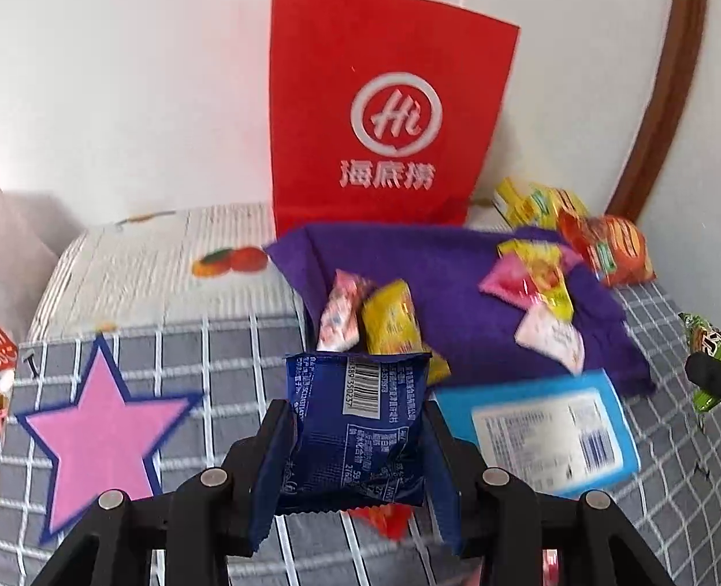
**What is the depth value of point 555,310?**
32.5 cm

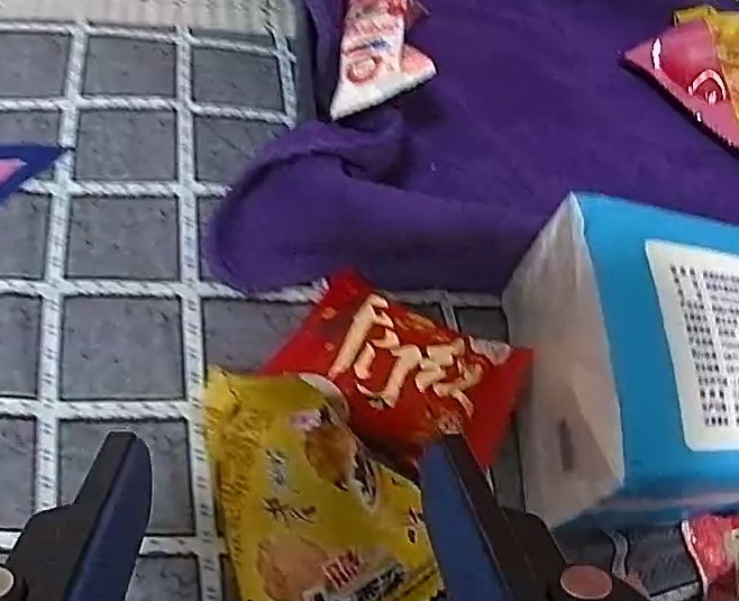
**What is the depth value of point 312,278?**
21.7 cm

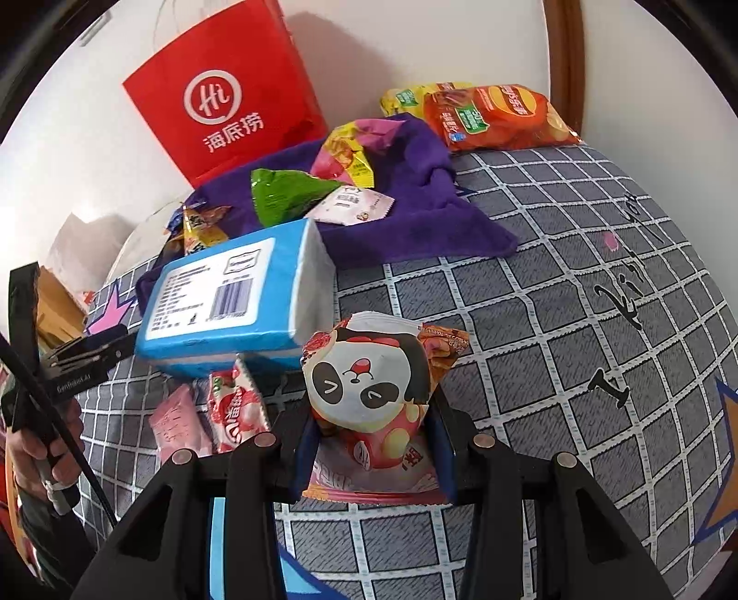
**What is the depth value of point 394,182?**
26.4 cm

